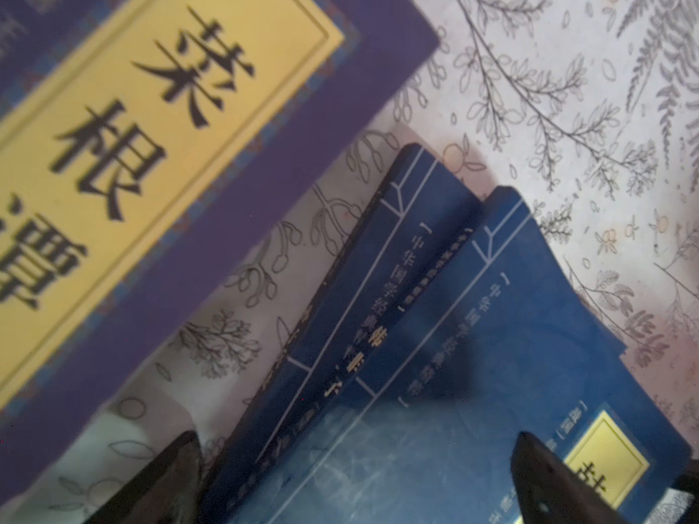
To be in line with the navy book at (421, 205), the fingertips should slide 0.7 inches to the right.
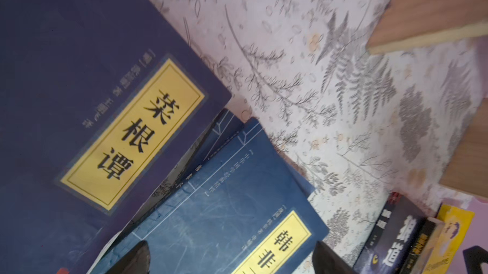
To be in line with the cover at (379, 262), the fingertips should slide 9.7 inches to the right.
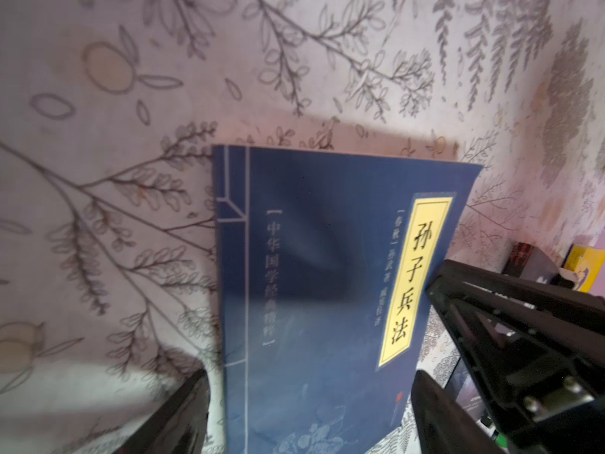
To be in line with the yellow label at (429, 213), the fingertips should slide 2.4 inches to the right.
